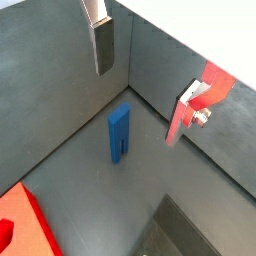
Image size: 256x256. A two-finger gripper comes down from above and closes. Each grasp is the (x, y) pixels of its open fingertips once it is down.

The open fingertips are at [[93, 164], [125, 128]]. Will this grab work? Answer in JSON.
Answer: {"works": false, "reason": "finger_hits_object"}

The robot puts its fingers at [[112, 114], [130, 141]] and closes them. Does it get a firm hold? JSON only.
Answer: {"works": true}

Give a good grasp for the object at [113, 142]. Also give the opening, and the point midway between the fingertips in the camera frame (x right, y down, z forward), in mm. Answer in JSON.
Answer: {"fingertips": [[101, 146], [135, 112]], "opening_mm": 80, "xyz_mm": [-9, -1, 268]}

